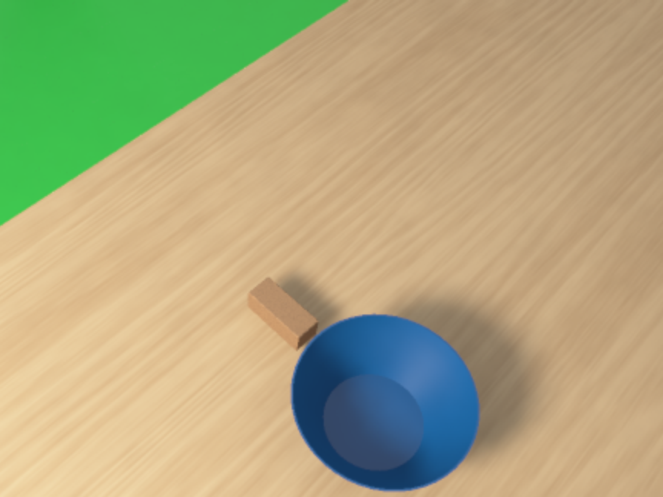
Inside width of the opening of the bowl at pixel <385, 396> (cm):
14.8 cm
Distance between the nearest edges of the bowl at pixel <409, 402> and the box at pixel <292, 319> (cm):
3.1 cm
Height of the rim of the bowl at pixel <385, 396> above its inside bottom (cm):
5.3 cm
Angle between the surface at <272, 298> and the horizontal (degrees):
0 deg
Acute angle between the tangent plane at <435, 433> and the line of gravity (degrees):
33 deg
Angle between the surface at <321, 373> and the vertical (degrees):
32 deg
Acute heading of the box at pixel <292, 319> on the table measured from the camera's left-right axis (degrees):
43 deg
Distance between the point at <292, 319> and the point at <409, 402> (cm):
12.6 cm
